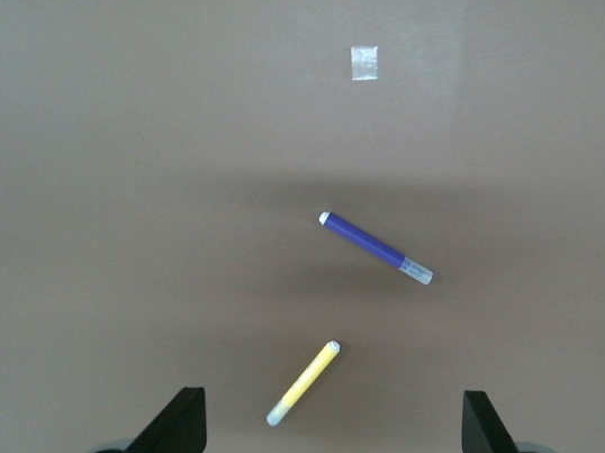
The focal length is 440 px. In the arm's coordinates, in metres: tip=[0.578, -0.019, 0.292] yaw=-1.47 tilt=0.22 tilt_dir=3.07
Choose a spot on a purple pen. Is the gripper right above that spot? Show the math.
Purple pen: pixel (333, 222)
Going straight down, the gripper lands at: (363, 210)
Error right in the image ≈ -0.031 m
Error up in the image ≈ -0.011 m
Image right, in the arm's axes = (cos(yaw), sin(yaw)) = (cos(-1.47), sin(-1.47)) = (0.101, -0.995)
Image up, in the arm's axes = (-sin(yaw), cos(yaw)) = (0.995, 0.101)
Move = error right * image right + error up * image up = -0.031 * (0.101, -0.995) + (-0.011) * (0.995, 0.101) = (-0.014, 0.030) m
Goal = tip + move = (0.578, -0.019) + (-0.014, 0.030) = (0.564, 0.011) m
Distance to move = sqrt((-0.014)^2 + 0.030^2) = 0.033 m
Lined up (within 0.02 m)? 0.033 >= 0.02, so no
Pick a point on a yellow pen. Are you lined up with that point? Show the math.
Yellow pen: pixel (331, 349)
Going straight down, the gripper lands at: (363, 210)
Error right in the image ≈ -0.039 m
Error up in the image ≈ -0.156 m
Image right, in the arm's axes = (cos(yaw), sin(yaw)) = (cos(-1.47), sin(-1.47)) = (0.101, -0.995)
Image up, in the arm's axes = (-sin(yaw), cos(yaw)) = (0.995, 0.101)
Move = error right * image right + error up * image up = -0.039 * (0.101, -0.995) + (-0.156) * (0.995, 0.101) = (-0.159, 0.023) m
Goal = tip + move = (0.578, -0.019) + (-0.159, 0.023) = (0.419, 0.004) m
Distance to move = sqrt((-0.159)^2 + 0.023^2) = 0.161 m
Lined up (within 0.02 m)? 0.161 >= 0.02, so no
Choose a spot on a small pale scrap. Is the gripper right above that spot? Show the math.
Small pale scrap: pixel (363, 56)
Going straight down, the gripper lands at: (363, 210)
Error right in the image ≈ 0.003 m
Error up in the image ≈ 0.147 m
Image right, in the arm's axes = (cos(yaw), sin(yaw)) = (cos(-1.47), sin(-1.47)) = (0.101, -0.995)
Image up, in the arm's axes = (-sin(yaw), cos(yaw)) = (0.995, 0.101)
Move = error right * image right + error up * image up = 0.003 * (0.101, -0.995) + 0.147 * (0.995, 0.101) = (0.147, 0.012) m
Goal = tip + move = (0.578, -0.019) + (0.147, 0.012) = (0.725, -0.007) m
Distance to move = sqrt(0.147^2 + 0.012^2) = 0.147 m
Lined up (within 0.02 m)? 0.147 >= 0.02, so no
